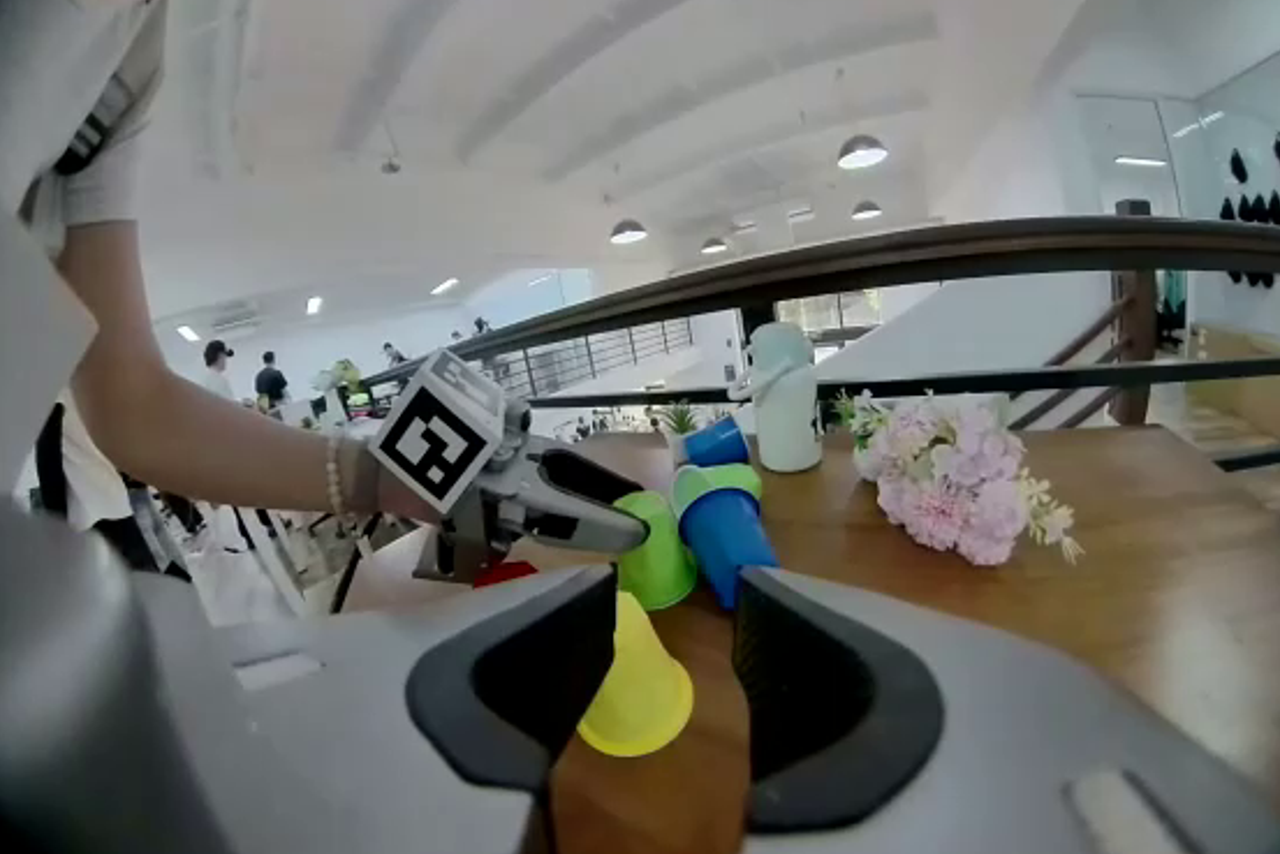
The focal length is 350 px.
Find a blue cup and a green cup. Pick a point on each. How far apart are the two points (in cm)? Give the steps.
Blue cup: pixel (721, 443), depth ≈ 45.9 cm
Green cup: pixel (660, 575), depth ≈ 25.5 cm
Offset in the image plane ≈ 10.7 cm
Depth offset = 45.9 − 25.5 = 20.4 cm
Distance = √(offset in the image plane² + depth offset²) = √(10.7² + 20.4²) = 23.0 cm
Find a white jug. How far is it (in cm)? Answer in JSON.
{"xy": [783, 380], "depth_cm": 39.7}
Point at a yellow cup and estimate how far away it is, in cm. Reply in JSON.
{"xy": [640, 709], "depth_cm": 14.4}
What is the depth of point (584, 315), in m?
0.779
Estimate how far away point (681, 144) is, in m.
4.110
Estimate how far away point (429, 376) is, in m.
0.179
